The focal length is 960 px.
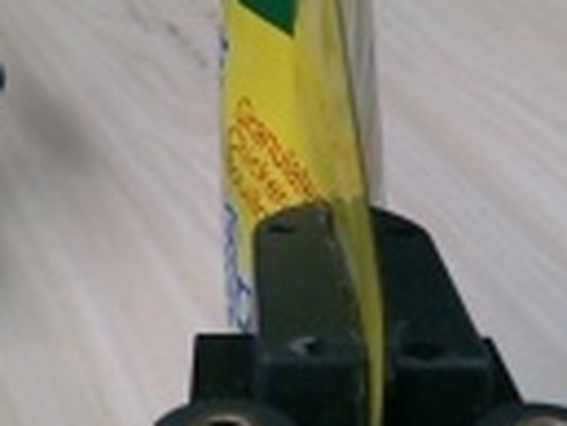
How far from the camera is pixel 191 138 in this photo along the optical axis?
463mm

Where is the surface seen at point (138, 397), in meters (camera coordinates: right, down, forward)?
(-0.055, 0.070, 0.361)

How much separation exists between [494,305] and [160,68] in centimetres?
23.0

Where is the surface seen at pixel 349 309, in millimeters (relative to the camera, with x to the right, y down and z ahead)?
(6, 9, 85)

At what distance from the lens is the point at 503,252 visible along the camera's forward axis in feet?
1.267

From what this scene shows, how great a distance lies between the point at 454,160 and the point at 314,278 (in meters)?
0.344

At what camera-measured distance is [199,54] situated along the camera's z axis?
0.509 metres

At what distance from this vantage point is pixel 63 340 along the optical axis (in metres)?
0.386

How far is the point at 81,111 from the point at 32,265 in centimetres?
10.5

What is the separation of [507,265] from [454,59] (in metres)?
0.134

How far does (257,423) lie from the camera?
7.1 cm

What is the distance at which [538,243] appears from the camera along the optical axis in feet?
1.266

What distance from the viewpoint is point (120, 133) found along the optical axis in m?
0.473

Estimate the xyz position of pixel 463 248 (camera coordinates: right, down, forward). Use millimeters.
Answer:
(72, 14, 390)

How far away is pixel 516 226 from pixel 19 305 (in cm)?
21.0

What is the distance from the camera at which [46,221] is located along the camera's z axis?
1.434ft

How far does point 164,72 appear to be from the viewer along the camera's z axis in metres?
0.502

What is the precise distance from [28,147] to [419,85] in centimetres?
19.6
